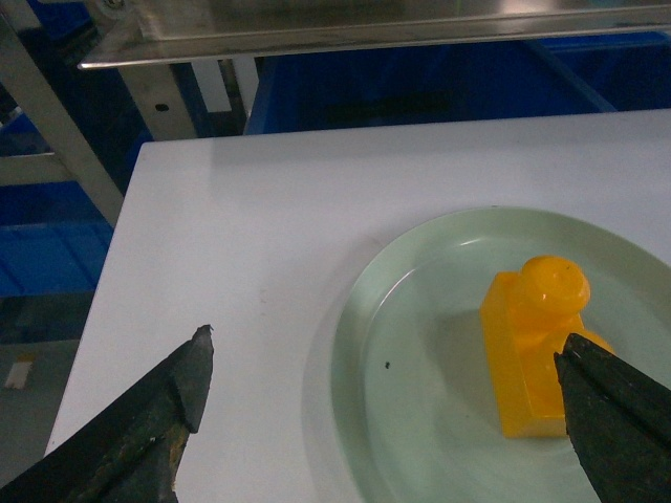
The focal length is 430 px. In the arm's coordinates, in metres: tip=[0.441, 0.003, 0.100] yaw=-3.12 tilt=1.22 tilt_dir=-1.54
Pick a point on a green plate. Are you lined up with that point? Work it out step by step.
Green plate: pixel (361, 355)
Where the gripper would land if lowered vertically: (382, 462)
Error right in the image ≈ -0.007 m
Error up in the image ≈ 0.047 m
Image right, in the arm's axes = (cos(yaw), sin(yaw)) = (cos(-3.12), sin(-3.12)) = (-1.000, -0.022)
Image up, in the arm's axes = (-sin(yaw), cos(yaw)) = (0.022, -1.000)
Move = error right * image right + error up * image up = -0.007 * (-1.000, -0.022) + 0.047 * (0.022, -1.000) = (0.008, -0.047) m
Goal = tip + move = (0.441, 0.003) + (0.008, -0.047) = (0.449, -0.044) m
Length of the move = sqrt(0.008^2 + (-0.047)^2) = 0.048 m
Lined up (within 0.02 m)? 0.048 >= 0.02, so no
